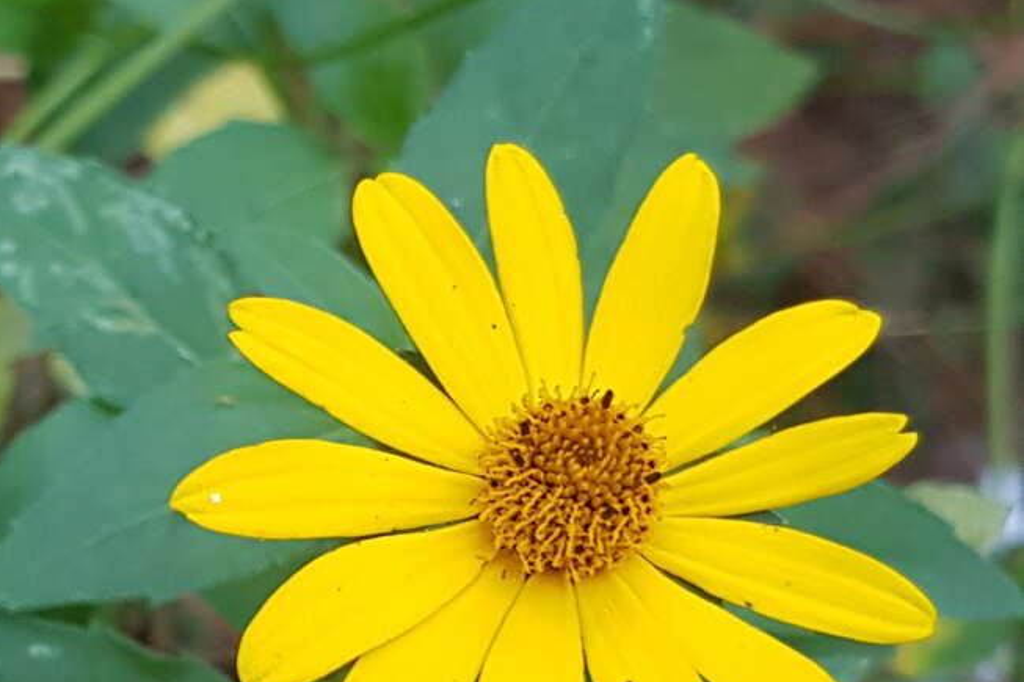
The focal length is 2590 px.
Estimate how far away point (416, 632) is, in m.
0.21
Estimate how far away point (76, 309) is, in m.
0.23
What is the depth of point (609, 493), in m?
0.22
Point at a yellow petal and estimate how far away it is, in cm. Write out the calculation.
Location: (319, 493)
Edges: (173, 493), (475, 493)
Apparent size = 475 - 173 = 302 px
Physical size ≈ 2.4 cm
Depth = focal length × physical size / apparent size = 2590 × 2.4 / 302 = 20.6 cm
